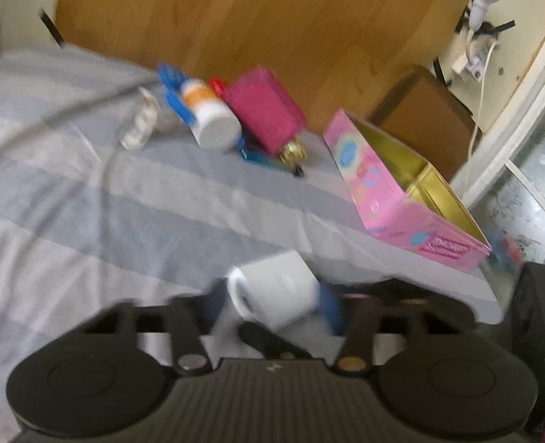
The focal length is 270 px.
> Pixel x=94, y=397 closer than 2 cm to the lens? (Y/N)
N.
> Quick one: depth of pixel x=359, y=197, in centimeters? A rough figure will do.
35 cm.
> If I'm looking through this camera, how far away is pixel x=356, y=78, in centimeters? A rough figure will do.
46 cm.
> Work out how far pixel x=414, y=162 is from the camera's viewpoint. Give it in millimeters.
586 mm.
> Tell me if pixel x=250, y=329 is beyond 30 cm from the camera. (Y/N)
N.
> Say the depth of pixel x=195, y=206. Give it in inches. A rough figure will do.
8 in.
